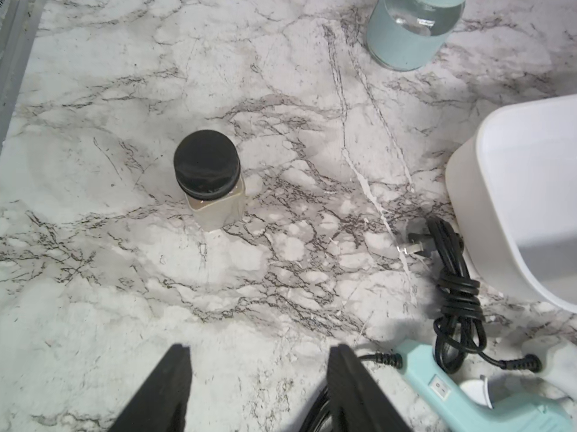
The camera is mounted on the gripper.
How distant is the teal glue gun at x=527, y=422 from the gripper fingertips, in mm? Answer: approx 282 millimetres
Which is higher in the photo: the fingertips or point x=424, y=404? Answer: In the photo, the fingertips appear higher than point x=424, y=404.
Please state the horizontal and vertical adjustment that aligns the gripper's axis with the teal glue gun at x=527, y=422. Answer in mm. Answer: It's 214 millimetres to the right and 171 millimetres down in the gripper's frame.
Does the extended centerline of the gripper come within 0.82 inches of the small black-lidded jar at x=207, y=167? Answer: No.
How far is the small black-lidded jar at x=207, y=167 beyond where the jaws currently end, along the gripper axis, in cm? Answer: The small black-lidded jar at x=207, y=167: 11.3 centimetres.
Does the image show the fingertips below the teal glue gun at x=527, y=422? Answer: No.
